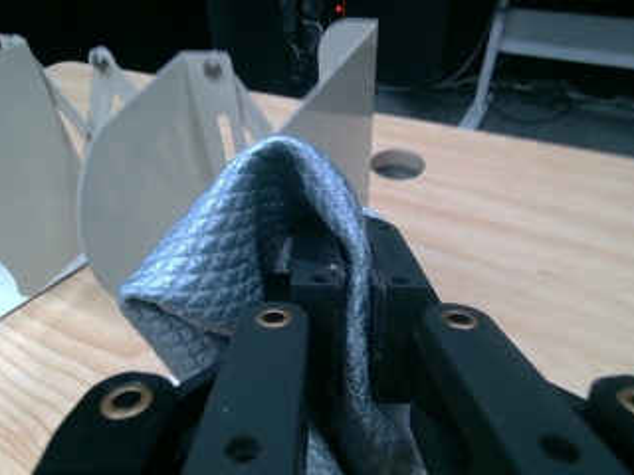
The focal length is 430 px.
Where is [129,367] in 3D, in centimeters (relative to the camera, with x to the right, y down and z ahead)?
(-11.2, 7.7, 25.3)

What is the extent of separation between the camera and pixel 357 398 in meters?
0.080

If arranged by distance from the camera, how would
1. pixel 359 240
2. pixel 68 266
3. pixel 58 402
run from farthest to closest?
pixel 68 266 → pixel 58 402 → pixel 359 240

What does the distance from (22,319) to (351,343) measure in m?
0.288

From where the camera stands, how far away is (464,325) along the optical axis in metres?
0.071

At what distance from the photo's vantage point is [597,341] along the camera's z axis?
25.4 cm

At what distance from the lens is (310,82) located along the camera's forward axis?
1763mm

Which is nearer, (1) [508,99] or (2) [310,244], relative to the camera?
(2) [310,244]

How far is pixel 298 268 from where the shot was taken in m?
0.083

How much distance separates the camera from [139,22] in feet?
4.446

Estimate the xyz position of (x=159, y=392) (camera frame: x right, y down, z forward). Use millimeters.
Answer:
(-22, 22, 59)

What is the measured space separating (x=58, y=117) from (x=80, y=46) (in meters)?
1.278

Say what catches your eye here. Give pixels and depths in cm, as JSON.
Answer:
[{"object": "grey cloth", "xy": [234, 258], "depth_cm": 9.1}]

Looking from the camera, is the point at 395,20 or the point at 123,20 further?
the point at 395,20

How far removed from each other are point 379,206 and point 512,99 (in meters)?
1.704

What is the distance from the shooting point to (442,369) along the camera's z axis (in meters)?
0.064

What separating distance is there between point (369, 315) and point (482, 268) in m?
0.239

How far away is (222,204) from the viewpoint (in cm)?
9.0
